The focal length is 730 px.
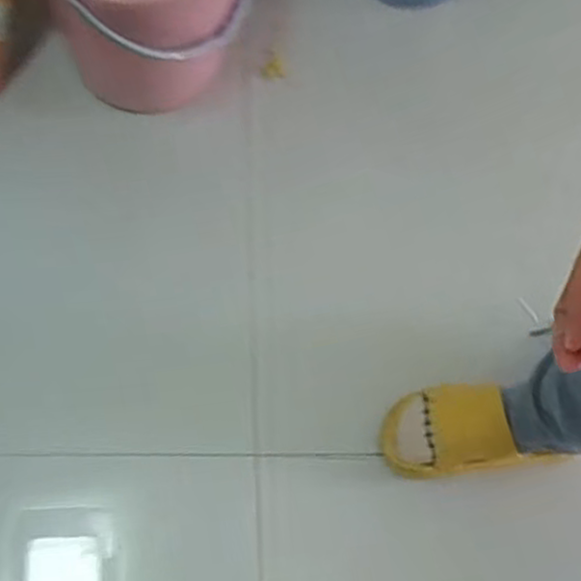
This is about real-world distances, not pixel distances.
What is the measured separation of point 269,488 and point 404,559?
8.19 inches

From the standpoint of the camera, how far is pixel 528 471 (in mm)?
1021

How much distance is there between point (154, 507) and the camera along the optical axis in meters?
0.954

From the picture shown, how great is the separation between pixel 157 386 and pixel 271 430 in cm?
16.5

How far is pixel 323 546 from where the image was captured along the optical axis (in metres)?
0.990

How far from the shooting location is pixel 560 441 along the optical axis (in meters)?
0.908

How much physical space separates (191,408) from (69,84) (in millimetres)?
515

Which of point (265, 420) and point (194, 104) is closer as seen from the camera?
point (265, 420)

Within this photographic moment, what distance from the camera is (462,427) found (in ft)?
3.077

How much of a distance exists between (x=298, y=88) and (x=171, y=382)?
544mm

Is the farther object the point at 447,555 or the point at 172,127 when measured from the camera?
the point at 172,127

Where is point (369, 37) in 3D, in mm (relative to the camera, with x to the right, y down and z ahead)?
(125, -416, 1234)

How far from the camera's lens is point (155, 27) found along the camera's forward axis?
88.0 cm

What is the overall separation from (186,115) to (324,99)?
0.799ft

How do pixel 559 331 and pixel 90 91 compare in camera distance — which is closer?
pixel 559 331

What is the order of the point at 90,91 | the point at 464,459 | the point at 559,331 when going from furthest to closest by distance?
the point at 90,91 → the point at 464,459 → the point at 559,331

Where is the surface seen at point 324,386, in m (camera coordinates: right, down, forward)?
(0.043, 0.130, 0.995)

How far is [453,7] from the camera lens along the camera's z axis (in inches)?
49.04

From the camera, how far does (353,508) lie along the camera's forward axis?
3.267 feet

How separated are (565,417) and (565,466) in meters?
0.166

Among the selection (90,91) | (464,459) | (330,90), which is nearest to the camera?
(464,459)

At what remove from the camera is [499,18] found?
4.195 ft

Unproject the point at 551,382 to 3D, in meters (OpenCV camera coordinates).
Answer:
(0.296, 0.106, 0.886)
